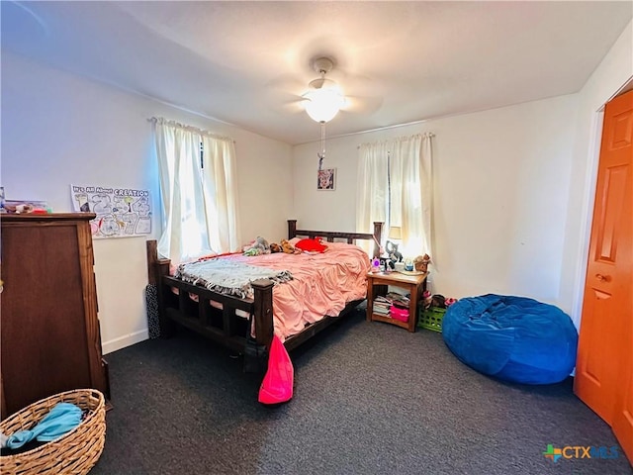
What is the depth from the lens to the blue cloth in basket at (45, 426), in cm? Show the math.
Edge pixels: (11, 450), (77, 405)
Actual size across the view ~ 40.0 cm
Size in pixels = sqrt((77 - 11)**2 + (450 - 405)**2) = 80 px
Focal length ~ 270 px
Depth = focal length * actual size / size in pixels = 270 * 40.0 / 80 = 135.0 cm
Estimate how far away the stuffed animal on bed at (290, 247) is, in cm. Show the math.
Edge pixels: (280, 248), (300, 250)
Actual size across the view ~ 25.8 cm
Size in pixels = sqrt((300 - 280)**2 + (250 - 248)**2) = 20 px
Depth = focal length * actual size / size in pixels = 270 * 25.8 / 20 = 348.3 cm
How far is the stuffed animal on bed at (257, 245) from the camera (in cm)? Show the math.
Edge pixels: (243, 249), (270, 249)
Actual size across the view ~ 36.8 cm
Size in pixels = 270 - 243 = 27 px
Depth = focal length * actual size / size in pixels = 270 * 36.8 / 27 = 368.0 cm
